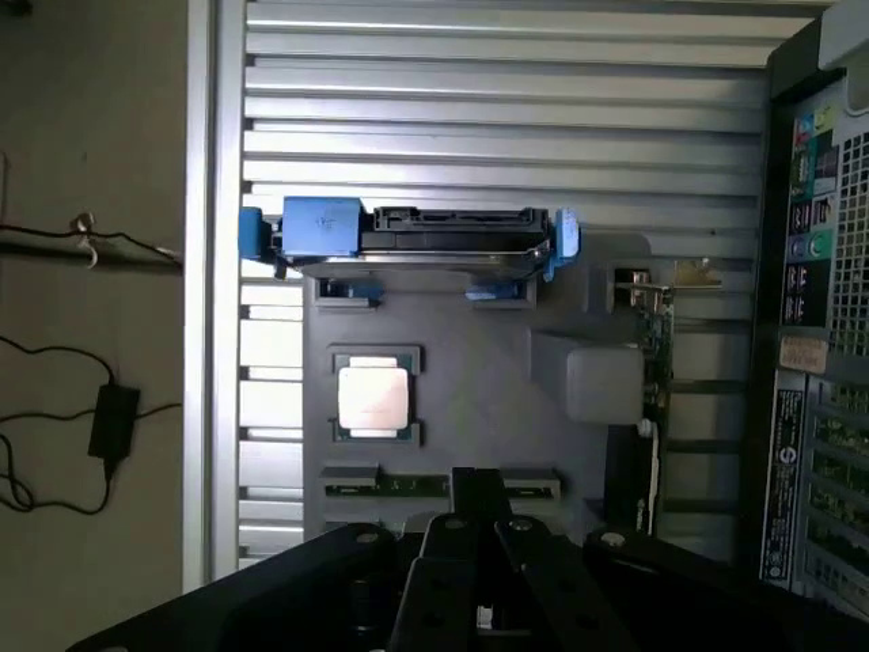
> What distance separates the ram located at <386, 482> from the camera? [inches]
13.2in.
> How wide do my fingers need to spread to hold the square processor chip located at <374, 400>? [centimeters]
4.3cm.
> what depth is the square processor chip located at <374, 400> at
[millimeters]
323mm.
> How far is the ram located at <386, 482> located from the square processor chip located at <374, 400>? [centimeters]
5.5cm.
